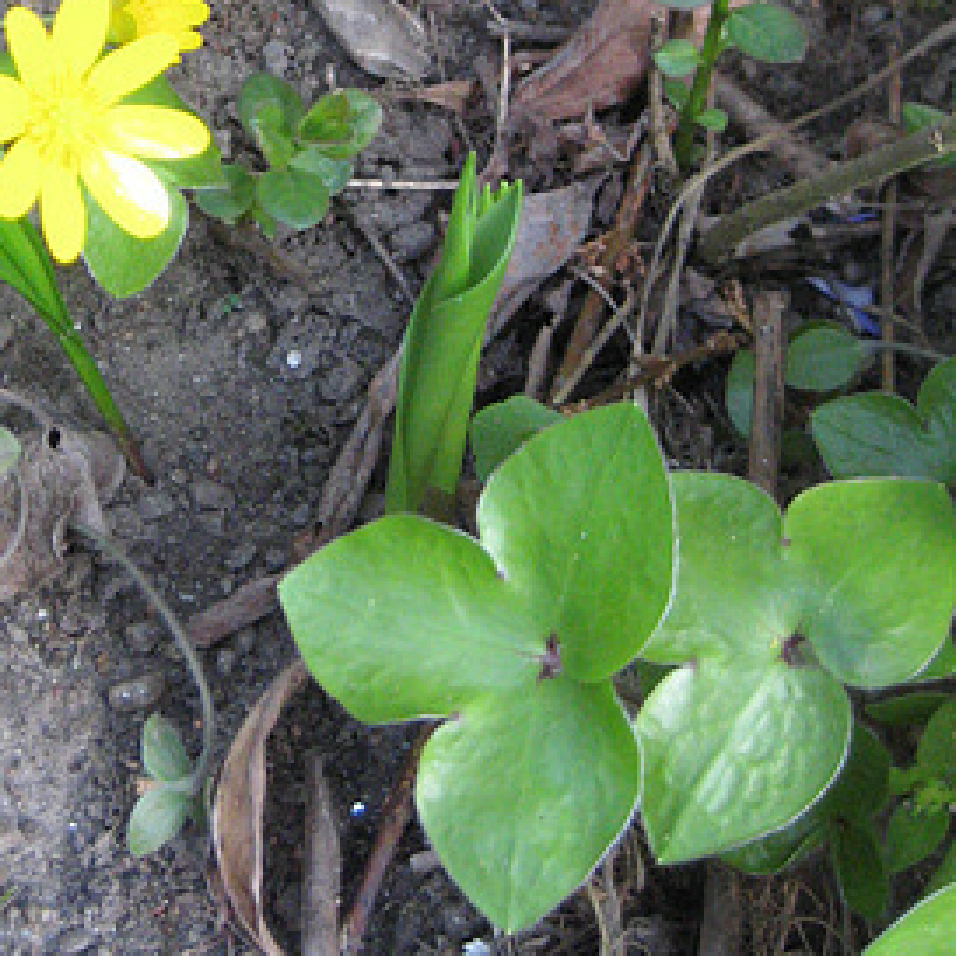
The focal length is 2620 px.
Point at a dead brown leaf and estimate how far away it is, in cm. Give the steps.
Position in the image: (250, 814)
Edge pixels: (243, 933), (285, 667)
Apparent size = √((285 − 243)² + (933 − 667)²) = 269 px
Physical size ≈ 4.2 cm
Distance = focal length × physical size / apparent size = 2620 × 4.2 / 269 = 40.9 cm
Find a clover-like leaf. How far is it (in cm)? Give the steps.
Position in the image: (506, 653)
Edge pixels: (478, 905), (534, 435)
Apparent size = √((534 − 478)² + (905 − 435)²) = 473 px
Physical size ≈ 6.9 cm
Distance = focal length × physical size / apparent size = 2620 × 6.9 / 473 = 38.2 cm
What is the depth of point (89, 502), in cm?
43.1
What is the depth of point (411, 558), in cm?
38.7
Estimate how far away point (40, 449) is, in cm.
43.3
